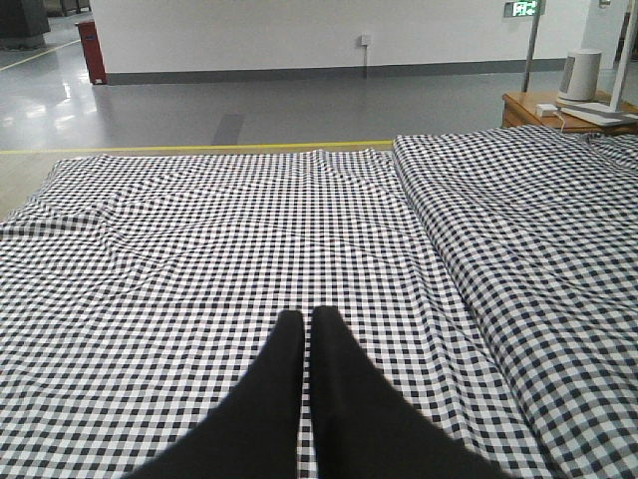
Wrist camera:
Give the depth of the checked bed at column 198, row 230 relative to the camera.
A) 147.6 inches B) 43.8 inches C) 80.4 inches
B)
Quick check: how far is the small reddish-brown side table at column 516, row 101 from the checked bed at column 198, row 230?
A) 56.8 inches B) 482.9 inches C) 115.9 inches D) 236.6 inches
A)
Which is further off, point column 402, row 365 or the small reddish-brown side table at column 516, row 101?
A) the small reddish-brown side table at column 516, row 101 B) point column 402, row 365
A)
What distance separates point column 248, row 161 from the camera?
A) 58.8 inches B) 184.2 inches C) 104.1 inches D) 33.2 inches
A)
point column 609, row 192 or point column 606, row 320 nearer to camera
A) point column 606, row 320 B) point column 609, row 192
A)
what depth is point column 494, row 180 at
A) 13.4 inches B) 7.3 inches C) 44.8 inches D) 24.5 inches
C)
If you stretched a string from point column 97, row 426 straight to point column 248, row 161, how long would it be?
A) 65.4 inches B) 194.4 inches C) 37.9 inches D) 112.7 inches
C)
